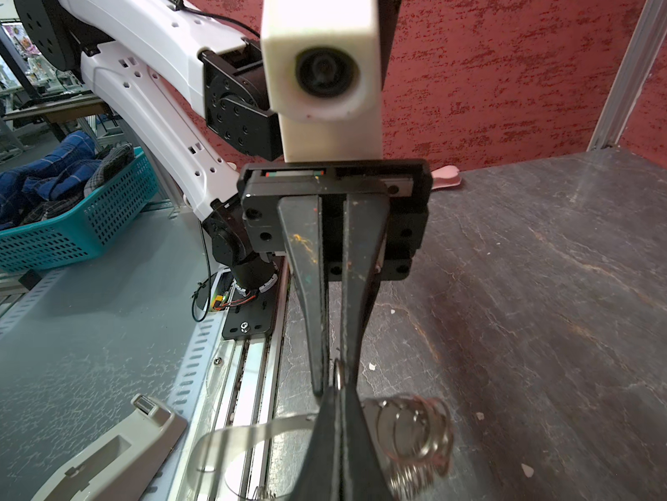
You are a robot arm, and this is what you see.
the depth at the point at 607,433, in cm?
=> 25.3 cm
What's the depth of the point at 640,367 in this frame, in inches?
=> 11.3 in
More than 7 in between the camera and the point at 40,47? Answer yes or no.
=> yes
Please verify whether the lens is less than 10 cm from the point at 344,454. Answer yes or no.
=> yes
